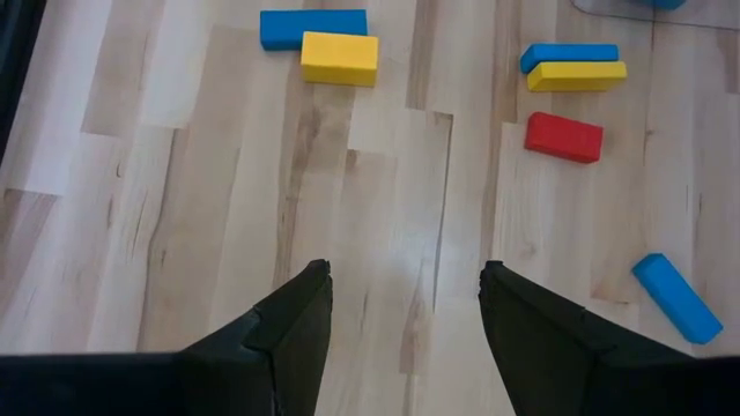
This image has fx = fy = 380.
Q: To set a cup at the far right of the pair in the image, next to which object should it go, the blue block at (682, 305) or the yellow block at (338, 56)?
1) the blue block
2) the yellow block
A: 1
Q: Suppose the gripper picks items starting from the bottom of the frame and working up. Which of the red block at (561, 138) or the blue block at (682, 305) does it pick first?
1) the red block
2) the blue block
A: 2
Q: Nudging the blue block at (682, 305) sideways with fingers on its left side in the camera's view: toward the gripper or away from the gripper?
1) toward the gripper
2) away from the gripper
A: 2
Q: Would tapping the blue brick at (544, 52) from the right move it closer to the middle of the image?
1) no
2) yes
A: 2
Q: After turning this image 90 degrees to the right, is the blue brick at (544, 52) in the bottom or top half?
1) bottom
2) top
A: 1
Q: Suppose the image is a map with north at the bottom. Is the red block at (561, 138) north of the blue brick at (544, 52)?
1) no
2) yes
A: 2
